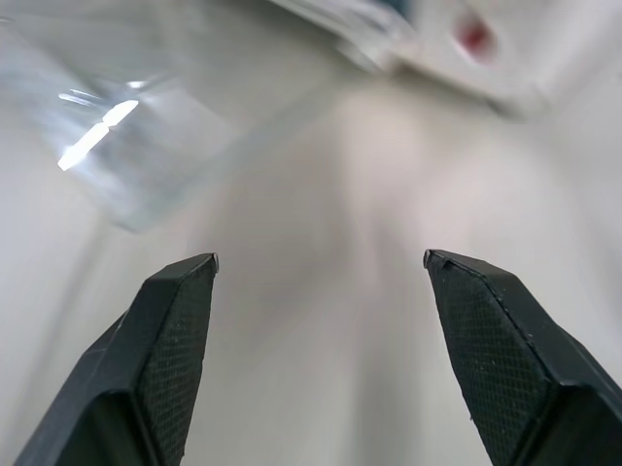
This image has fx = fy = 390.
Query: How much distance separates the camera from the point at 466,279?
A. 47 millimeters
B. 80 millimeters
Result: B
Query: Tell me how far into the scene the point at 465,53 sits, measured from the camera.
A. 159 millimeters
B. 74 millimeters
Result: A
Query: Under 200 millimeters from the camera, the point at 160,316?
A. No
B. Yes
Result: B
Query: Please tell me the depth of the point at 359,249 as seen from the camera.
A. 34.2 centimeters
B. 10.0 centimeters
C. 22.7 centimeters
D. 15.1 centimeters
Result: D
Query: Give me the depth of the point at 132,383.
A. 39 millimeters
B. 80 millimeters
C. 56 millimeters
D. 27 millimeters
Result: C
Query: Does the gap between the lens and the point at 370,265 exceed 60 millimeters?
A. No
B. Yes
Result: B
